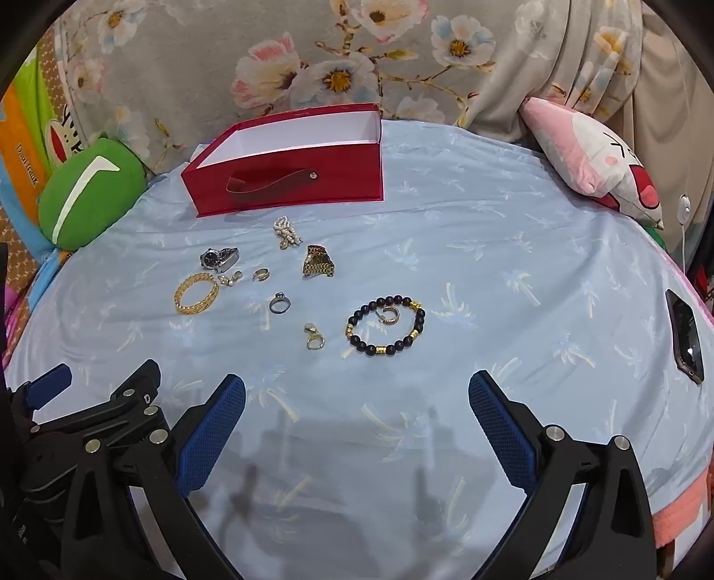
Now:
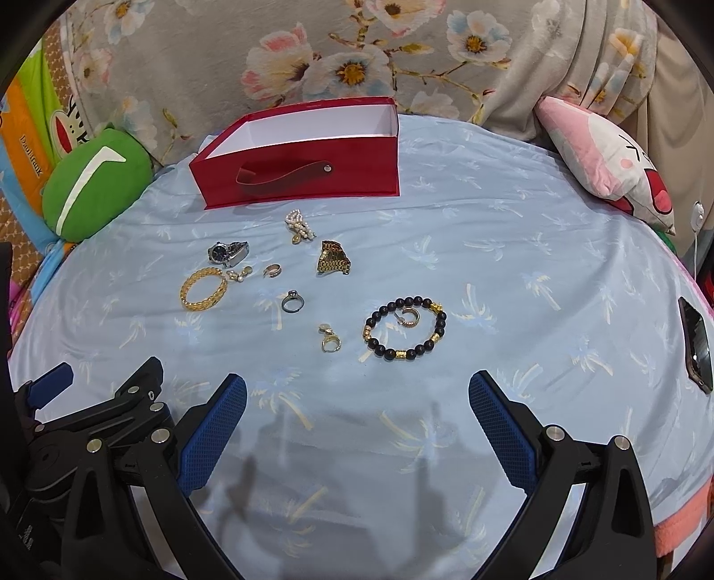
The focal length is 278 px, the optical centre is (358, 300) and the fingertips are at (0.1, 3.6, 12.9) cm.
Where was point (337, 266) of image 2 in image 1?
[321, 268]
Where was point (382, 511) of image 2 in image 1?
[365, 498]
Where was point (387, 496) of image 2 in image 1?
[370, 484]
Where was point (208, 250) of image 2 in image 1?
[200, 256]
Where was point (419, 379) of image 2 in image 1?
[398, 373]
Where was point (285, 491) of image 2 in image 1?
[273, 481]
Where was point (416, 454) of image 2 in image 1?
[396, 444]
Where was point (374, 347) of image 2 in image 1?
[355, 343]
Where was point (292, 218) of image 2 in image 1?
[280, 224]
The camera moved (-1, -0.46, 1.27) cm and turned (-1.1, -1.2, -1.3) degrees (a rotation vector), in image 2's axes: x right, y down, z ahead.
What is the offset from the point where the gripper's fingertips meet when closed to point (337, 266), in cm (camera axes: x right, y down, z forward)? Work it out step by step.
Same point in image 1: (321, 268)
Lens distortion: small
Corrected for the turn = (321, 268) rotated by (1.1, 1.2, 1.3) degrees = (328, 262)
Parallax in x = 328 − 337 = -9 px, too small to triangulate
Depth ≈ 27.0 cm
Right of the camera = (x − centre x) × depth ÷ focal length = (337 − 358) × 27.0 ÷ 278 = -2.0 cm
Down from the camera = (y − centre y) × depth ÷ focal length = (266 − 300) × 27.0 ÷ 278 = -3.3 cm
Offset = (right, down, depth) − fingertips = (-2.0, -3.3, 27.0) − (0.1, 3.6, 12.9) = (-2.1, -6.9, 14.1) cm
Would closing now pinch that exact spot? no
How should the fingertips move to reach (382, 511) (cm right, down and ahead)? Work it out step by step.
Same point in image 1: (365, 498)
Lens distortion: too large to triangulate
Depth ≈ 12.9 cm
Right of the camera ≈ 1.4 cm
Down from the camera ≈ 12.5 cm
Offset = (right, down, depth) − fingertips = (1.4, 12.5, 12.9) − (0.1, 3.6, 12.9) = (1.3, 8.9, 0.0) cm
Would closing now pinch that exact spot? no
